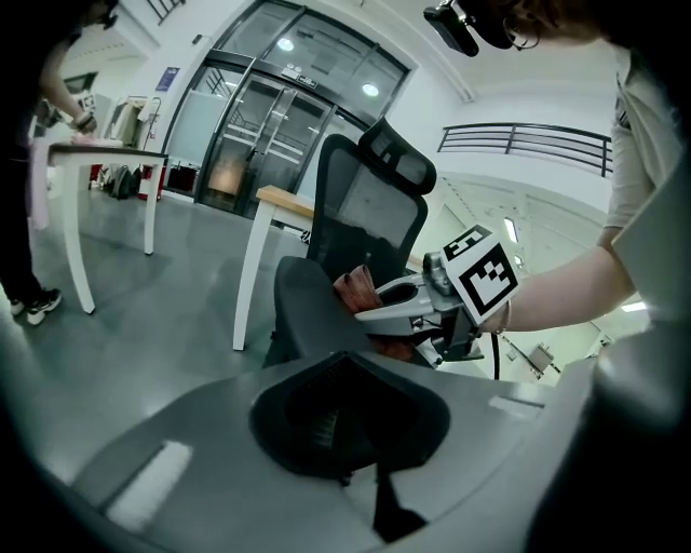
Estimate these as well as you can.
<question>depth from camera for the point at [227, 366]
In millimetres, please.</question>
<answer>The depth is 582 mm.</answer>
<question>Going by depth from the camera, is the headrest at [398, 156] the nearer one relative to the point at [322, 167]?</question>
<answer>no</answer>
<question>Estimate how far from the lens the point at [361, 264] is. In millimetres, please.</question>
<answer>Approximately 541 mm.</answer>
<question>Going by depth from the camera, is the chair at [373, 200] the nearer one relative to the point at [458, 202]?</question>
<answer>yes</answer>
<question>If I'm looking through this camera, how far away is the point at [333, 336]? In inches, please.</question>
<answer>Somewhere near 5.6 in.</answer>
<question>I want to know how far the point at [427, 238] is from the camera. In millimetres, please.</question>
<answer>About 3833 mm from the camera.</answer>
